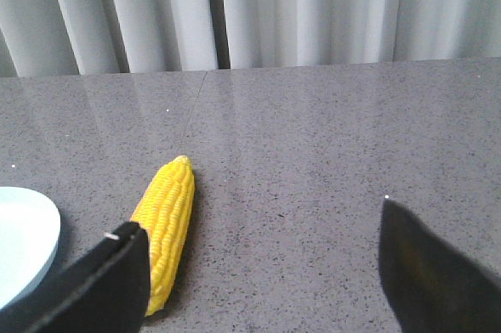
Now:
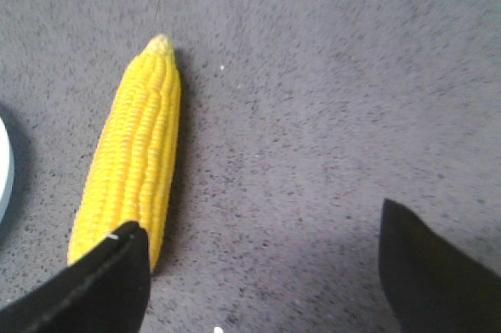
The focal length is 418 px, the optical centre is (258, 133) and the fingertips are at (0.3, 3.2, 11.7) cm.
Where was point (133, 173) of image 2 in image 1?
[159, 226]
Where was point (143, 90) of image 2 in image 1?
[169, 180]
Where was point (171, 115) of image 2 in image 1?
[187, 198]
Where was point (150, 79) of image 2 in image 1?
[175, 175]
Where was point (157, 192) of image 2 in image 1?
[174, 242]
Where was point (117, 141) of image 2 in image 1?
[149, 208]
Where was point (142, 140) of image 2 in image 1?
[167, 207]
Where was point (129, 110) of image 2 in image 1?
[159, 190]
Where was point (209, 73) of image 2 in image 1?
[215, 184]
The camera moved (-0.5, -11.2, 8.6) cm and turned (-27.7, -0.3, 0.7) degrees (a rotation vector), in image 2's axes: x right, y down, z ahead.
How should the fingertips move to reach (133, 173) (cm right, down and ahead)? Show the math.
Same point in image 1: (159, 226)
Lens distortion: small
With the camera's turn undone = (159, 226) rotated by (27.7, 0.3, -0.7) degrees = (160, 21)
Parallax in y = 21 − 173 = -152 px
Pixels from centre = 21 − 133 = -112 px
Depth = (focal length × move down − pixels from centre × move ahead) ÷ parallax = (418 × (-11.2) − (-112) × 8.6) ÷ (-152) = (-4681.6 − (-963.2)) ÷ (-152) = -3718.4 ÷ (-152) = 24.5 cm
Right of the camera = (x − centre x) × depth ÷ focal length = (133 − 258) × 24.5 ÷ 418 = -7.3 cm
Down from the camera = (y − centre y) × depth ÷ focal length = (173 − 133) × 24.5 ÷ 418 = 2.3 cm
Offset = (right, down, depth) − fingertips = (-7.3, 2.3, 24.5) − (0.3, 3.2, 11.7) = (-7.6, -0.9, 12.8) cm
Would the fingertips close on that exact spot? no
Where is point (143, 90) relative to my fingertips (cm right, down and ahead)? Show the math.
Same point in image 1: (169, 180)
Lens distortion: small
With the camera's turn undone = (169, 180) rotated by (27.7, 0.3, -0.7) degrees = (165, -29)
Parallax in y = -29 − 90 = -119 px
Pixels from centre = -29 − 133 = -162 px
Depth = (focal length × move down − pixels from centre × move ahead) ÷ parallax = (418 × (-11.2) − (-162) × 8.6) ÷ (-119) = (-4681.6 − (-1393.2)) ÷ (-119) = -3288.4 ÷ (-119) = 27.6 cm
Right of the camera = (x − centre x) × depth ÷ focal length = (143 − 258) × 27.6 ÷ 418 = -7.6 cm
Down from the camera = (y − centre y) × depth ÷ focal length = (90 − 133) × 27.6 ÷ 418 = -2.8 cm
Offset = (right, down, depth) − fingertips = (-7.6, -2.8, 27.6) − (0.3, 3.2, 11.7) = (-7.9, -6.0, 15.9) cm
Would the fingertips close on that exact spot? no
